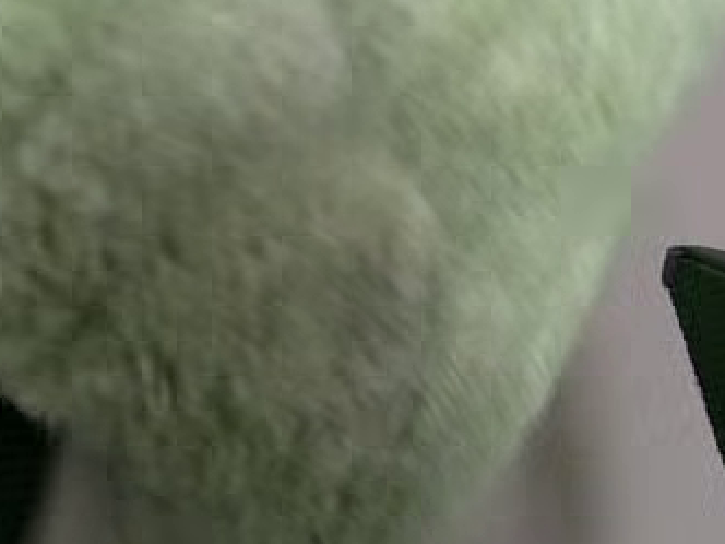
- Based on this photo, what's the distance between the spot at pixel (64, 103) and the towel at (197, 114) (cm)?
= 0.9
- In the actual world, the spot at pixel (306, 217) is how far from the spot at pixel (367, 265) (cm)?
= 0.8
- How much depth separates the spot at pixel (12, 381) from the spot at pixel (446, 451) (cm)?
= 2.3
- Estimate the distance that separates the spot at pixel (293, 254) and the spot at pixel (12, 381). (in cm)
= 2.3
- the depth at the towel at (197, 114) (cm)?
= 5.9
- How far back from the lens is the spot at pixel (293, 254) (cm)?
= 6.5
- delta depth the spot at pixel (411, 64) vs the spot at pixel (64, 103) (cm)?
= 2.1
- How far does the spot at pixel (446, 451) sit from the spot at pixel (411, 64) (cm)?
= 3.7
